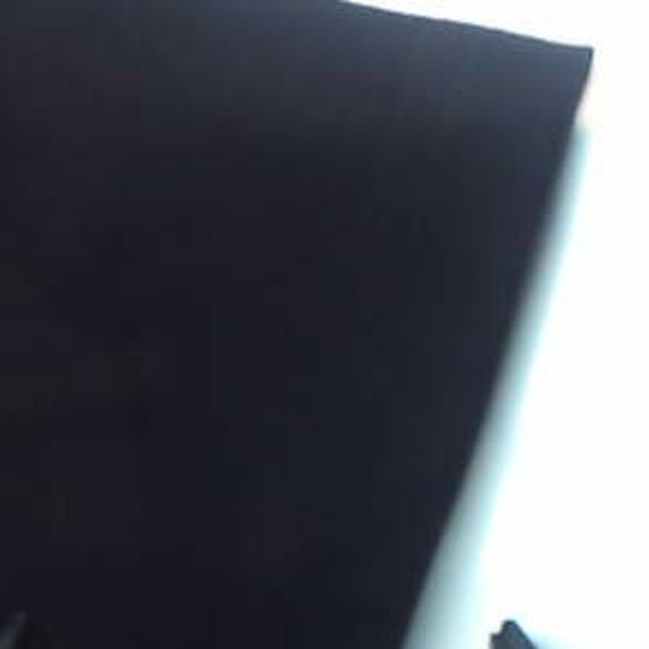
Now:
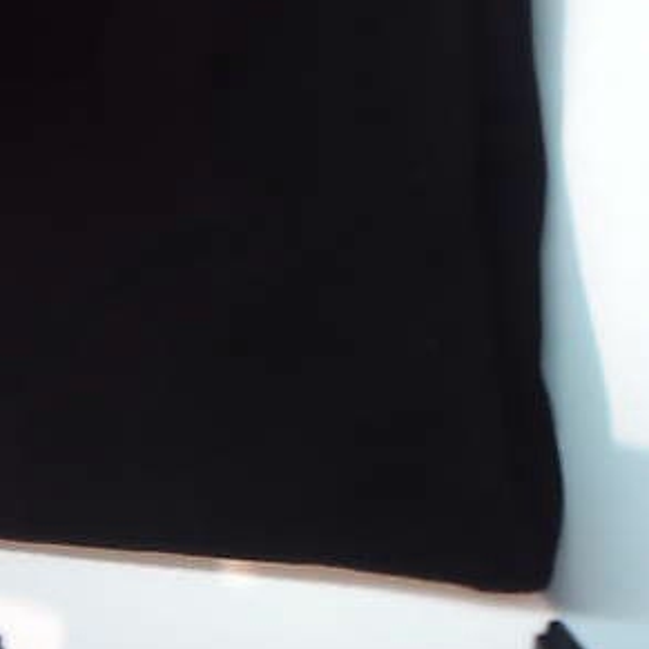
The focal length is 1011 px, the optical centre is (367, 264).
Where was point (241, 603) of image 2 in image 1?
out of view
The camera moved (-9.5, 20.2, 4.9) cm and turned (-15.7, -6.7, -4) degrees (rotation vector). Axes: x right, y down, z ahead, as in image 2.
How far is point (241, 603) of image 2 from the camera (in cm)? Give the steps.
Same point in image 1: out of view, so can't triangulate
Estimated depth ≈ 16.7 cm
